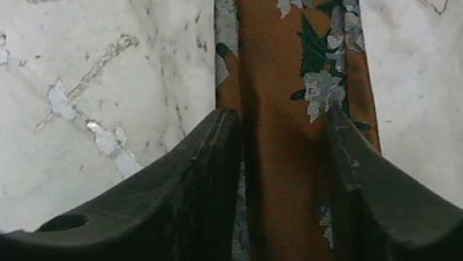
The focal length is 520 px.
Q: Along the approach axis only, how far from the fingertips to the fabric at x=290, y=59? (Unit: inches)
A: ~0.5 inches
